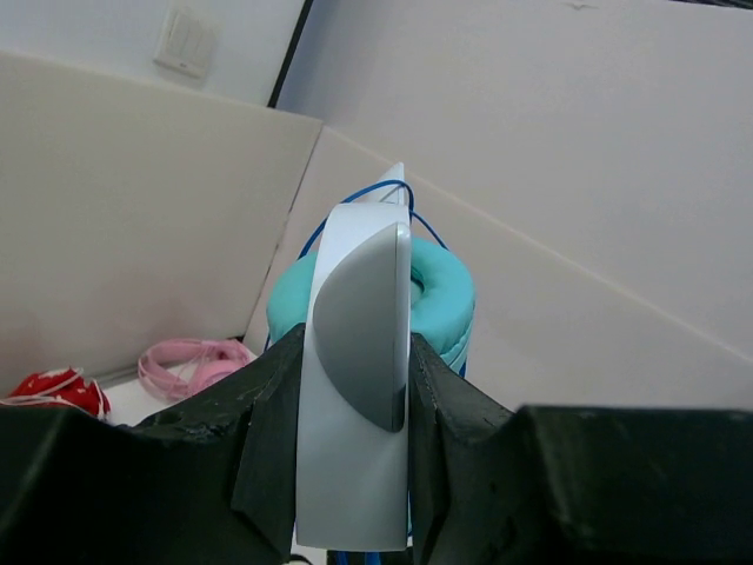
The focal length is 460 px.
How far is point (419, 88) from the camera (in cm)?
84.1
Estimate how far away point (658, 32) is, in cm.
65.6
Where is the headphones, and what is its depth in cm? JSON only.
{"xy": [218, 359], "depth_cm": 90.6}
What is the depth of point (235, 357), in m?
0.901
